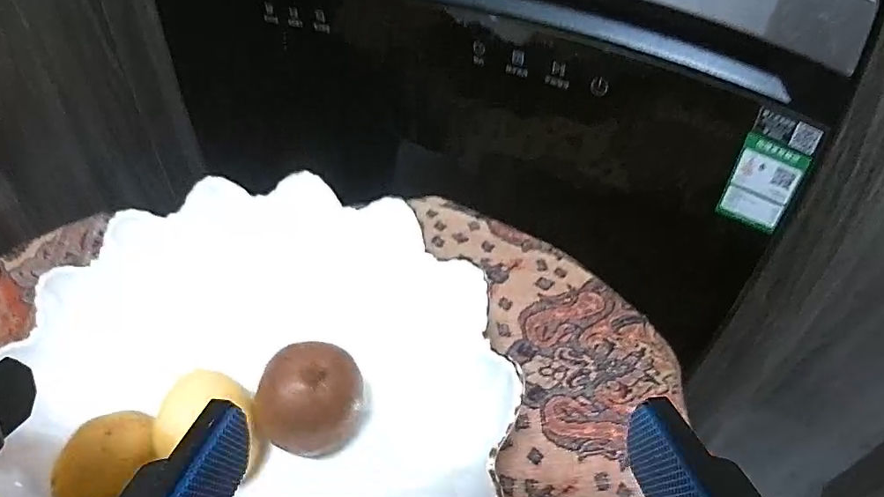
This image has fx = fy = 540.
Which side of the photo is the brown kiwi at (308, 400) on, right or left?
Left
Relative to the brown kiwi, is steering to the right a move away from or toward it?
Away from
